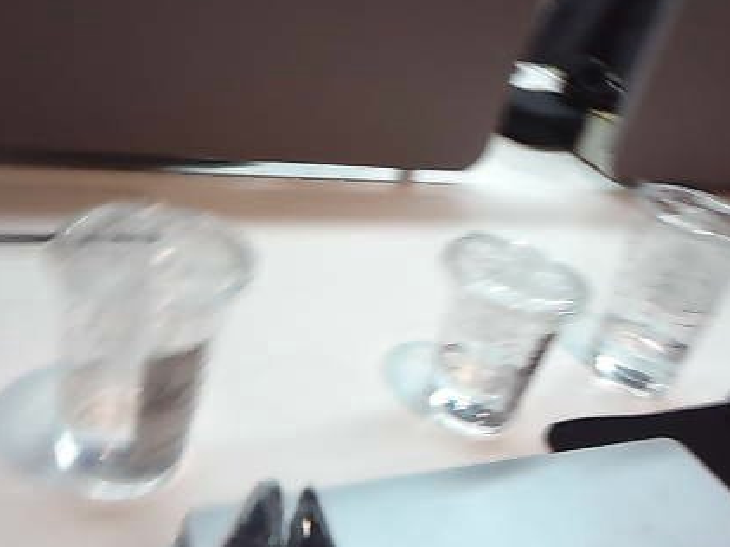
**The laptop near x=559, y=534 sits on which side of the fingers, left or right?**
right

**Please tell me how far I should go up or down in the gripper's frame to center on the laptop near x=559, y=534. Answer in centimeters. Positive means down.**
27.3

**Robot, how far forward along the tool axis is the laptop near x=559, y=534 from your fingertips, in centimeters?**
21.6

